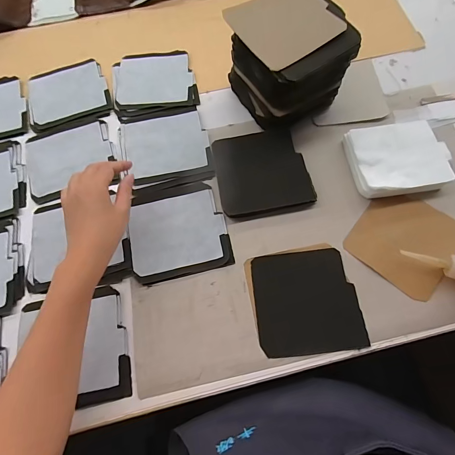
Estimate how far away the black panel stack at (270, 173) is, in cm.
48.2
